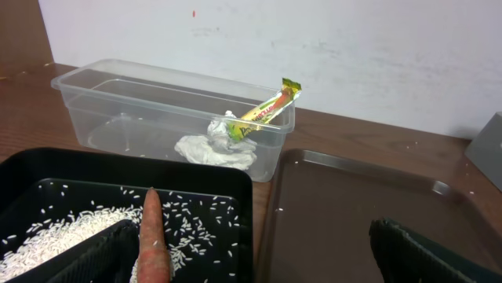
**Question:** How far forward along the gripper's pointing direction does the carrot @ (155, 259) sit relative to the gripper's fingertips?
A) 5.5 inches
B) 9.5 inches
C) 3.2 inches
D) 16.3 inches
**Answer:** C)

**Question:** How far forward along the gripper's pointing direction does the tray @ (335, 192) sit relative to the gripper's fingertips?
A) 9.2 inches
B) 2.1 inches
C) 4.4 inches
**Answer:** A)

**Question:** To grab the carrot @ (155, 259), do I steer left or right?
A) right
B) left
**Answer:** B)

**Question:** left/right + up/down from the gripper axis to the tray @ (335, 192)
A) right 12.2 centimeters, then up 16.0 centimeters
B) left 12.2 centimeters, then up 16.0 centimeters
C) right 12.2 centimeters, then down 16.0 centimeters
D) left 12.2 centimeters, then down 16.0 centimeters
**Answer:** C)

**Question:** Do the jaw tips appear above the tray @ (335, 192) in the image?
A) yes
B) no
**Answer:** B)

